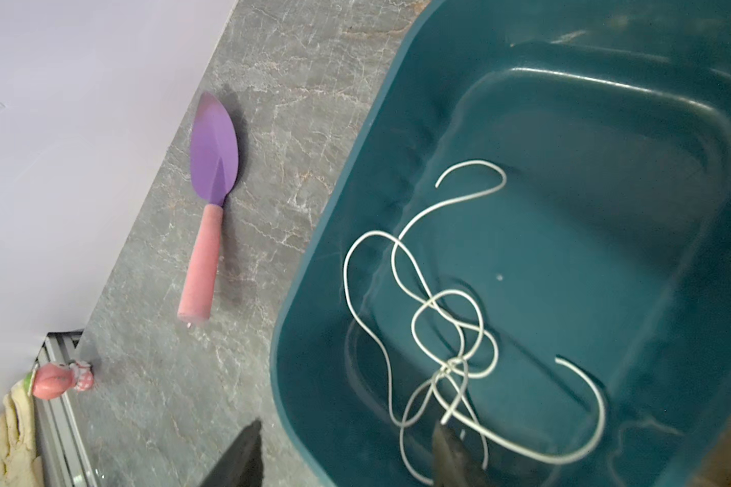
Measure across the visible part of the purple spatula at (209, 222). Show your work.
Physical size ≈ 20.3 cm
Opposite edges: (202, 322), (218, 99)
Size in the image = √((218 - 202)² + (322 - 99)²) = 224 px
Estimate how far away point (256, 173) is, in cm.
31.9
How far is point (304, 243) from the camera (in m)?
0.279
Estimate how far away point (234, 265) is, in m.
0.319
